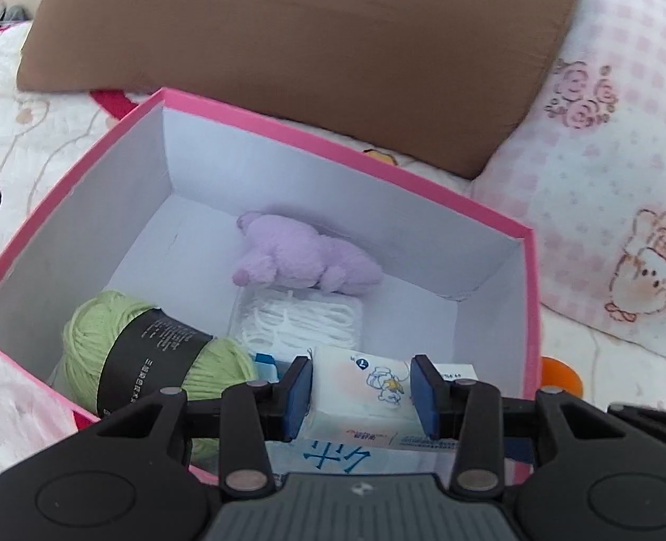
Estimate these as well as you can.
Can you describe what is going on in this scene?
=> A black gripper holds a small white pack with a cartoon picture over an open box with pink edges. Inside the box are a ball of green yarn, a purple plush toy and a clear container of white items. The box sits on patterned bedding, with a brown cushion and a pink checked pillow behind it.
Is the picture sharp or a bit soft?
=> A bit soft
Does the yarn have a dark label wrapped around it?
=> Yes, a black one
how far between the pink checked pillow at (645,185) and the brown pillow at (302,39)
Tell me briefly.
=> About 36.5 centimetres.
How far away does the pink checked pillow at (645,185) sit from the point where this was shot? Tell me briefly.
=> Close to 29.2 centimetres.
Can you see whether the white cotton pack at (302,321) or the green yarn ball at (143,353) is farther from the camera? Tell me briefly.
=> Farther: the white cotton pack
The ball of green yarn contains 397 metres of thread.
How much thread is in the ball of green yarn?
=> 397 metres
